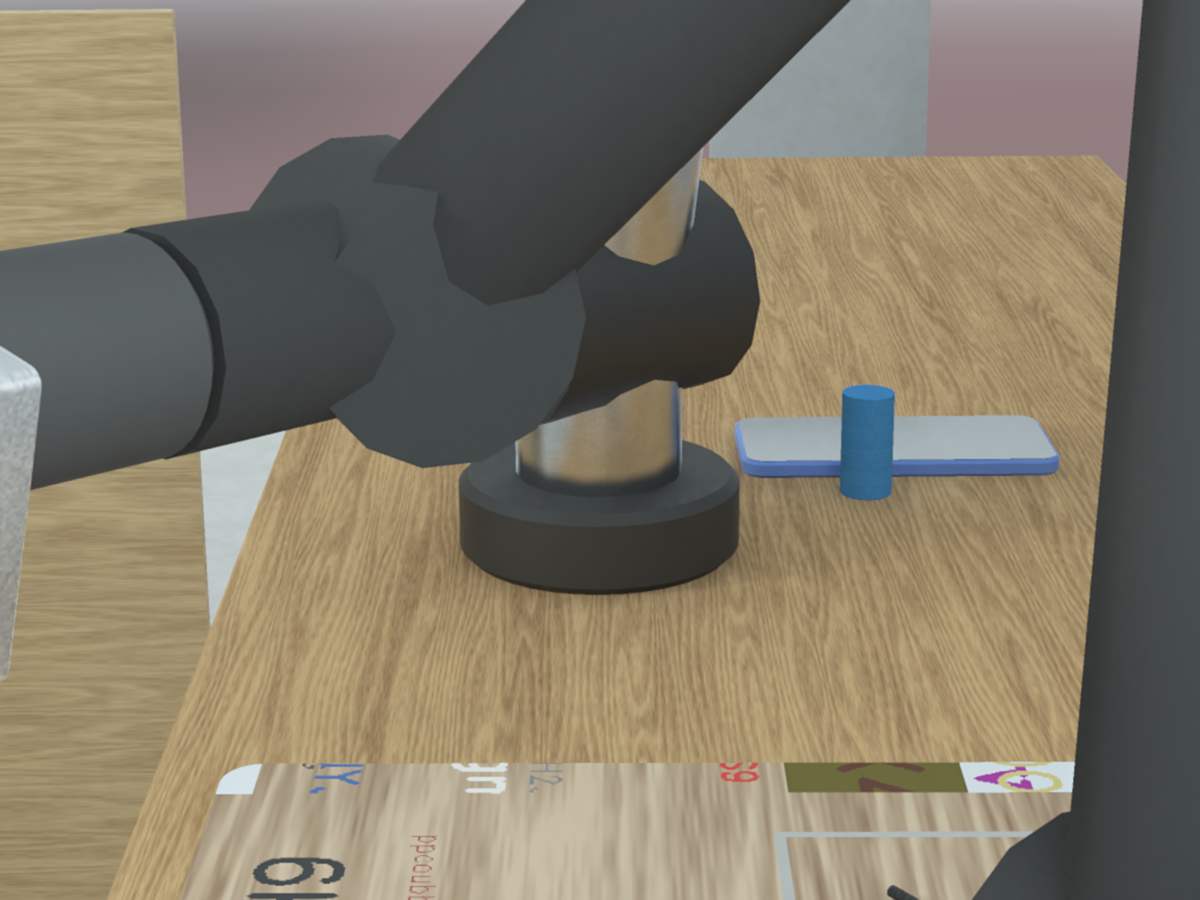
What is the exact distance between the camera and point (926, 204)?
1702 millimetres

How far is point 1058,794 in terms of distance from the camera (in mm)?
818

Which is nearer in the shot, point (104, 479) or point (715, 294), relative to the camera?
point (715, 294)

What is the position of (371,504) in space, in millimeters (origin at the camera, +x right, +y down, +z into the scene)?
(-103, 25, 1104)

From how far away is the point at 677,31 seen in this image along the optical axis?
1.483ft

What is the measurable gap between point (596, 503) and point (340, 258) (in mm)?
521

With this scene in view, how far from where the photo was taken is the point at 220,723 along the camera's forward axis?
87.8 centimetres

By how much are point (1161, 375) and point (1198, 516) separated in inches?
1.00

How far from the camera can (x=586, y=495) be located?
100.5 cm

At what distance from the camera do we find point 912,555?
1.04 metres

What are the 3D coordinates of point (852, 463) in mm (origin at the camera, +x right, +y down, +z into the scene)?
(114, 6, 1103)

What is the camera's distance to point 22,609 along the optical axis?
5.559ft

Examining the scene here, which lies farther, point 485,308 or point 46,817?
point 46,817

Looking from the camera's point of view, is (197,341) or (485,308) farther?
(485,308)

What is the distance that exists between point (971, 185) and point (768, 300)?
36.9cm

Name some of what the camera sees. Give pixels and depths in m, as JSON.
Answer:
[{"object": "cylinder", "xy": [867, 442], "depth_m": 1.097}]

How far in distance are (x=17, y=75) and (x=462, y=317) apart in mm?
1160

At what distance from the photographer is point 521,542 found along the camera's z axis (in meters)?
0.99
